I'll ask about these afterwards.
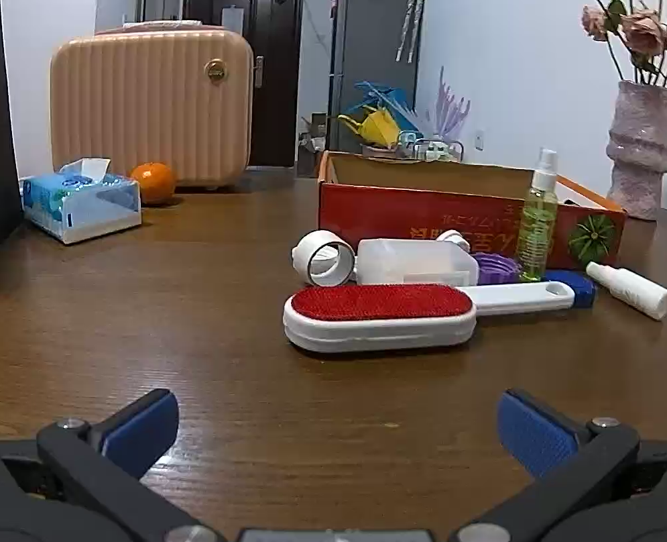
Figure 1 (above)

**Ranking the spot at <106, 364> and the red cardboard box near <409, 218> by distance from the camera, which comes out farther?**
When the spot at <106, 364> and the red cardboard box near <409, 218> are compared by camera distance, the farther is the red cardboard box near <409, 218>.

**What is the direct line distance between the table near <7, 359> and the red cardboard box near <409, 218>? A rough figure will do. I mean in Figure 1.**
distance from the table near <7, 359> to the red cardboard box near <409, 218> is roughly 37 centimeters

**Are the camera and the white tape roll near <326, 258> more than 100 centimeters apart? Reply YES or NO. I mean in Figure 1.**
NO

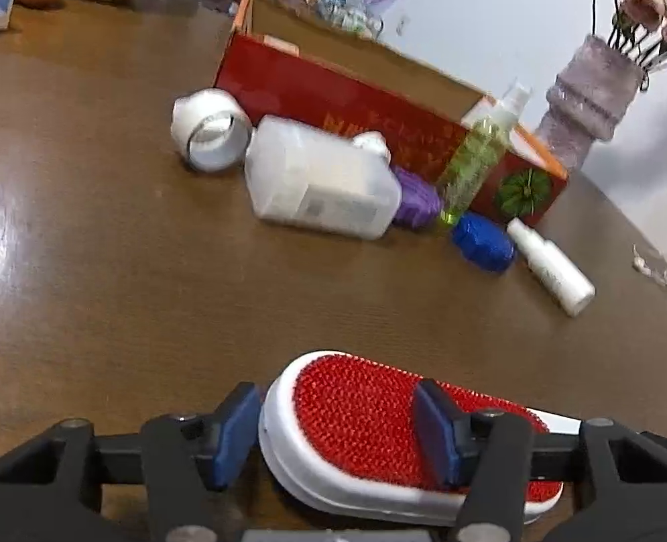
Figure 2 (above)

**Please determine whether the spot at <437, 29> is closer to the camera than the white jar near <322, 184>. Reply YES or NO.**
NO

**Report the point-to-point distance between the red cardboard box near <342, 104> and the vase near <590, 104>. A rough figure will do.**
From the red cardboard box near <342, 104> to the vase near <590, 104> it is 55 centimeters.

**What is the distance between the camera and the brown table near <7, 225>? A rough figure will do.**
The image puts the brown table near <7, 225> at a depth of 20 centimeters.

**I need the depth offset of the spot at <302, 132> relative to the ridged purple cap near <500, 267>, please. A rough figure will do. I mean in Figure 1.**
The depth of the spot at <302, 132> minus the depth of the ridged purple cap near <500, 267> comes out to 441 centimeters.

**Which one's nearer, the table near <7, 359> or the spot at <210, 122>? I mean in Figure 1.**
In the depth comparison of the table near <7, 359> and the spot at <210, 122>, the closer one is the table near <7, 359>.

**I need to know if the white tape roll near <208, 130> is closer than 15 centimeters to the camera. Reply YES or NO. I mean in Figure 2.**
NO

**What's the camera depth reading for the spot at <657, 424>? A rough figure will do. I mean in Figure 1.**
The spot at <657, 424> has a depth from the camera of 25 centimeters.

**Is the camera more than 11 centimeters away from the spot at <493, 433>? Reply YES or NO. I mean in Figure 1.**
YES

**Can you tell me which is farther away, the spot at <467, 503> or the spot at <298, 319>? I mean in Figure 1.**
Between the spot at <467, 503> and the spot at <298, 319>, the more distant from the lens is the spot at <298, 319>.

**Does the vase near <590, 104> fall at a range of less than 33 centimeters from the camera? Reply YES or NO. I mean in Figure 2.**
NO

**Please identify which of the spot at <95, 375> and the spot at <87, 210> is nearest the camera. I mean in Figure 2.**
Looking at the spot at <95, 375> and the spot at <87, 210>, the camera sits closer to the spot at <95, 375>.

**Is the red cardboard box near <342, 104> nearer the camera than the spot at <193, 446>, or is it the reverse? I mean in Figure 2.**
Between the red cardboard box near <342, 104> and the spot at <193, 446>, the one closer to the camera is the spot at <193, 446>.

